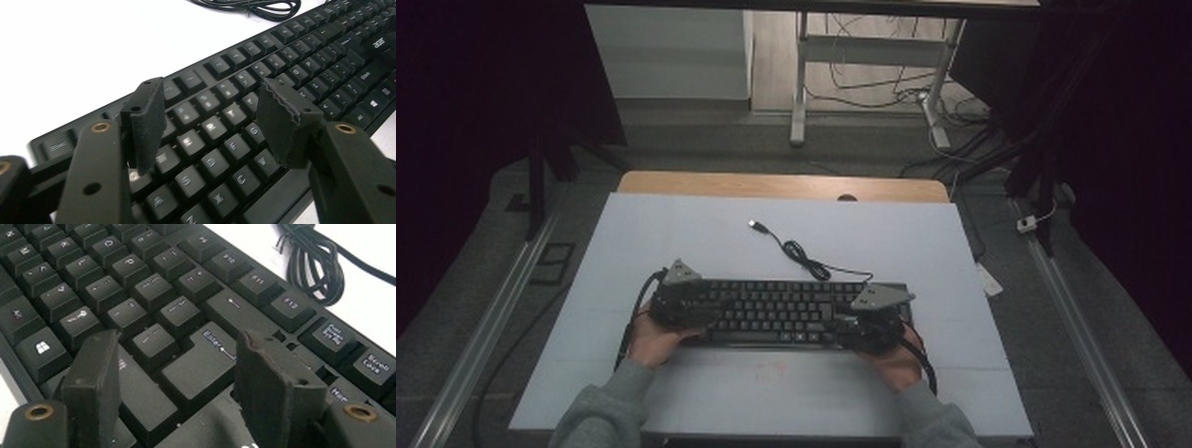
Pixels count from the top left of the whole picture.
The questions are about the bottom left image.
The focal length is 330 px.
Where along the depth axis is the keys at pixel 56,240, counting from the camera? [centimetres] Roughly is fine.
Somewhere near 17 centimetres.
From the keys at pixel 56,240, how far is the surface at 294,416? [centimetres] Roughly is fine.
Approximately 15 centimetres.
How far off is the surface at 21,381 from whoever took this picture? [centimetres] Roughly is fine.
The camera is 12 centimetres from the surface at 21,381.
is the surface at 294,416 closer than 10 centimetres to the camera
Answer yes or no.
Yes.
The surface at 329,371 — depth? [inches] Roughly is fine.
5 inches, roughly.
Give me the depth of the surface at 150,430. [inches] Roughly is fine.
Roughly 5 inches.
